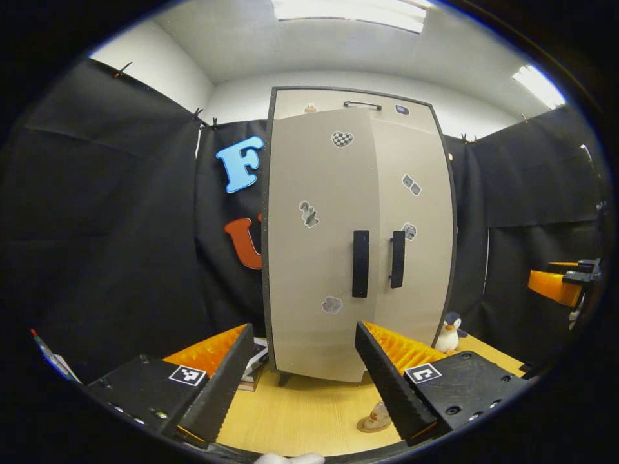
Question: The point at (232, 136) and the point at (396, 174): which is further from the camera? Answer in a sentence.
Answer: Of the point at (232, 136) and the point at (396, 174), the one with the larger depth is the point at (232, 136).

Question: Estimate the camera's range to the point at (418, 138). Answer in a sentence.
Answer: From the lens, the point at (418, 138) is about 42.8 cm away.

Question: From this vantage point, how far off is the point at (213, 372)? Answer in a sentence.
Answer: From the lens, the point at (213, 372) is about 7.0 cm away.

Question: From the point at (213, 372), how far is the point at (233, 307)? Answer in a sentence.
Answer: A string stretched from the point at (213, 372) to the point at (233, 307) would measure 111.4 cm.

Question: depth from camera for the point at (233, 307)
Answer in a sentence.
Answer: Along the camera's viewing axis, the point at (233, 307) is 103.8 cm out.

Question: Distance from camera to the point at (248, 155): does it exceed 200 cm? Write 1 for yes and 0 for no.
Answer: 0

